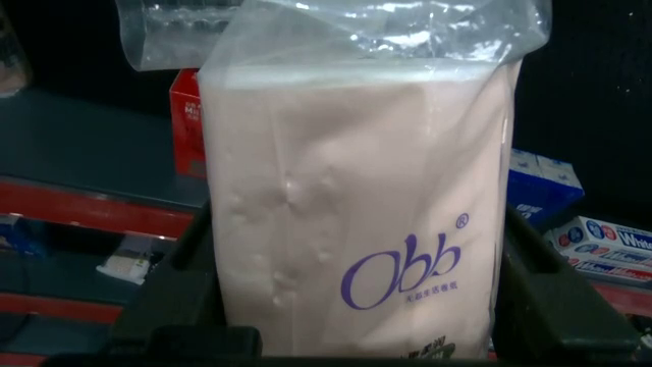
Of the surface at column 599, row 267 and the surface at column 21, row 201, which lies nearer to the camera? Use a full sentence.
In the depth comparison of the surface at column 599, row 267 and the surface at column 21, row 201, the closer one is the surface at column 21, row 201.
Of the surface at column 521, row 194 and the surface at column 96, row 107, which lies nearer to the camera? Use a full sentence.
In the depth comparison of the surface at column 521, row 194 and the surface at column 96, row 107, the closer one is the surface at column 521, row 194.
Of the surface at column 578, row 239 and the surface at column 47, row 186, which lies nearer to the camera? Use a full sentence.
In the depth comparison of the surface at column 578, row 239 and the surface at column 47, row 186, the closer one is the surface at column 47, row 186.
